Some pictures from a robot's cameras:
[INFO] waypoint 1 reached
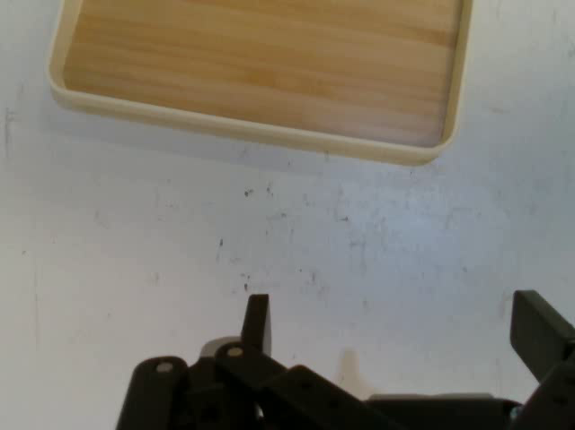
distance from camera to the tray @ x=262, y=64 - 40 cm.
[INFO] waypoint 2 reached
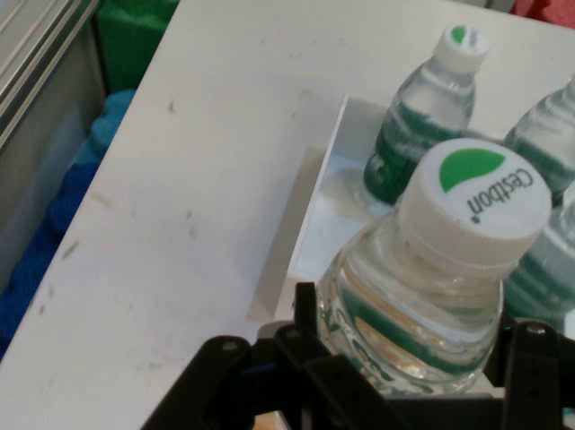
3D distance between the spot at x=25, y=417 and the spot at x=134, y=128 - 27 cm.
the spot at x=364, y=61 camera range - 63 cm.
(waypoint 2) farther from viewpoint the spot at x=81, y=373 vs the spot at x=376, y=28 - The spot at x=376, y=28.
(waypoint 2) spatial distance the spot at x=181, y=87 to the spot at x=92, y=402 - 33 cm.
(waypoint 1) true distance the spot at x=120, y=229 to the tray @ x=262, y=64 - 16 cm.
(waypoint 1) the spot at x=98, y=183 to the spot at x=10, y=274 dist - 9 cm.
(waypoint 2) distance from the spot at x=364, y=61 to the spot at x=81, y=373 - 45 cm.
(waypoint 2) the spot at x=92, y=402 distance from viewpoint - 38 cm.
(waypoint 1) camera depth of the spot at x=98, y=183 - 39 cm.
